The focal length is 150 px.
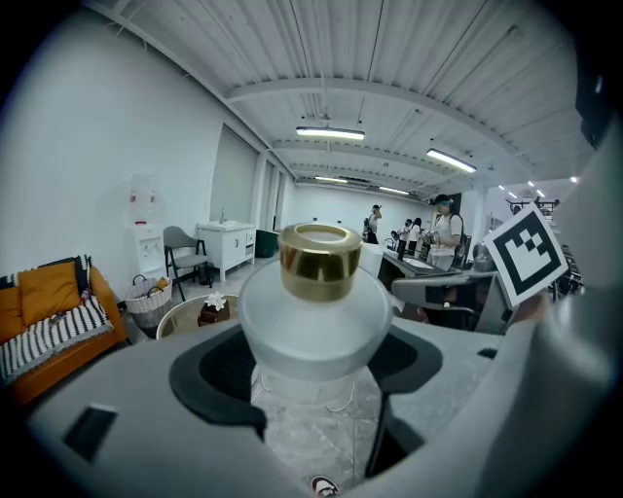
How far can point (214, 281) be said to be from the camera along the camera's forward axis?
6.246ft

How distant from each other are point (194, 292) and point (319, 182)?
209.13 inches

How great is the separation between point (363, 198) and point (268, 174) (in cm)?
362.0

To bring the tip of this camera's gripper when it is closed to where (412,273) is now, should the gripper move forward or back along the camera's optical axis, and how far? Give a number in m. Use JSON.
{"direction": "forward", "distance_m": 1.055}

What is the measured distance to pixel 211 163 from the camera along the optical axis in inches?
71.32

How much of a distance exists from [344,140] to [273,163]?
7.470 ft

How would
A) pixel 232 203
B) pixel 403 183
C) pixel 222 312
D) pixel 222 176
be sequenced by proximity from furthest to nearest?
pixel 403 183 → pixel 232 203 → pixel 222 176 → pixel 222 312

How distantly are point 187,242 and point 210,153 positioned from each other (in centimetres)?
136.0

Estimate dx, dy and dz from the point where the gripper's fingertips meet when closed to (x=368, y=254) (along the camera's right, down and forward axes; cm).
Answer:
(124.2, 11.2, 292.9)

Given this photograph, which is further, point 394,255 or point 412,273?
point 394,255

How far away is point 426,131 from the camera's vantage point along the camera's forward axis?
1797 mm

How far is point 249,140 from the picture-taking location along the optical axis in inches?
104.46

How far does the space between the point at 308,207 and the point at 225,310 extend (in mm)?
5395

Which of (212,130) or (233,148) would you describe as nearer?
(212,130)

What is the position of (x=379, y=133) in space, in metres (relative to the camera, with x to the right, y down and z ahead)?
(1.374, -2.264, 2.355)

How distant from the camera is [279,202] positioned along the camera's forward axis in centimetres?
522.0

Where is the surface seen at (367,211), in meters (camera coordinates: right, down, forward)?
(2.245, -1.387, 5.487)

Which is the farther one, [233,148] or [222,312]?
[233,148]

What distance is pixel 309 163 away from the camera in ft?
15.688

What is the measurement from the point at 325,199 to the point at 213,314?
5.538m

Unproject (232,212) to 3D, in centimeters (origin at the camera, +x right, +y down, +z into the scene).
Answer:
(-164.7, -72.2, 284.8)

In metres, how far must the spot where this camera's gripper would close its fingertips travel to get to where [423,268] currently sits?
1.590

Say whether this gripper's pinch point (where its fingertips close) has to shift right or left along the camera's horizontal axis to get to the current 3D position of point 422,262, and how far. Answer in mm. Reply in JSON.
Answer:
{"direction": "right", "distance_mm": 1347}

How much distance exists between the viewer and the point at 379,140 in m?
2.603

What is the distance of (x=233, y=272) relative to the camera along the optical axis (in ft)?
7.574

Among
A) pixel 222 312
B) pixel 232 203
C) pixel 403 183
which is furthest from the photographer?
pixel 403 183

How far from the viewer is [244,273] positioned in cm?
235.5
